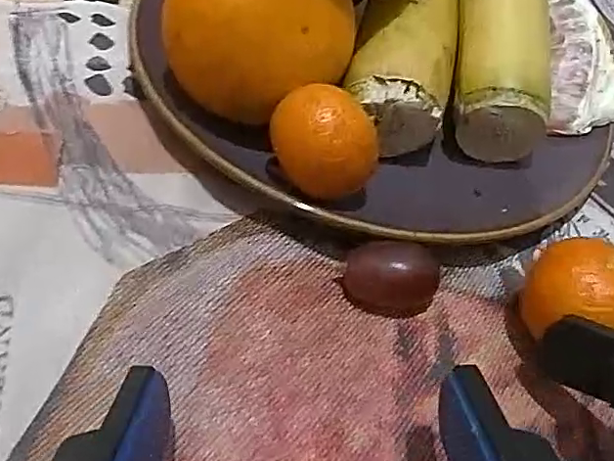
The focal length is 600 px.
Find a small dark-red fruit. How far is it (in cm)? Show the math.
Location: (390, 274)
Opposite edges: (342, 276), (439, 284)
Apparent size = sqrt((439 - 342)^2 + (284 - 276)^2) = 97 px
Physical size: about 2.7 cm
Distance = focal length * physical size / apparent size = 600 * 2.7 / 97 = 16.7 cm
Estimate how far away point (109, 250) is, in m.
0.163
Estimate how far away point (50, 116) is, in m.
0.185
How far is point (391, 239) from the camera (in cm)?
17.1
